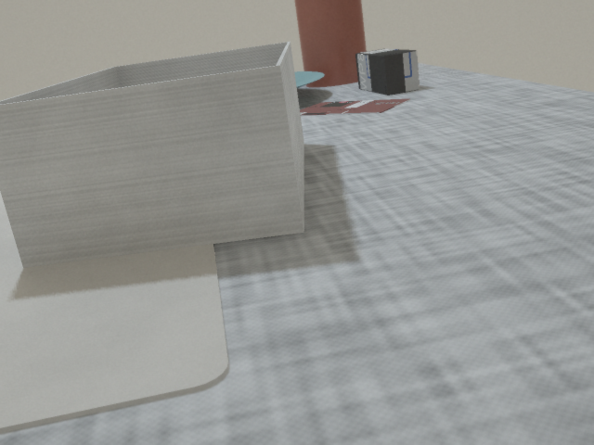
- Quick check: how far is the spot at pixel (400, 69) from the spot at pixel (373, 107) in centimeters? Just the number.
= 6.9
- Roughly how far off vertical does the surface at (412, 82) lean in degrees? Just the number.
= 0
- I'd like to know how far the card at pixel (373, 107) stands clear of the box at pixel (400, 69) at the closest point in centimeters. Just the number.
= 2.4
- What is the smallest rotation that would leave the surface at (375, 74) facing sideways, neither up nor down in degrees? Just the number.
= 0
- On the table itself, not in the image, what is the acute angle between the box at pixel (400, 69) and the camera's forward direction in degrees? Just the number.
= 13
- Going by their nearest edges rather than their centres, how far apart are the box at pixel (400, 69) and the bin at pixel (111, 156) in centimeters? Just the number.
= 17.2
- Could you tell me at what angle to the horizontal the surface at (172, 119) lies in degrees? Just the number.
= 90
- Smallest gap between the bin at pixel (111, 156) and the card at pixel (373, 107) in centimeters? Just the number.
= 9.3
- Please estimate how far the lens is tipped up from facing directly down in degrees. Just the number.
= 72
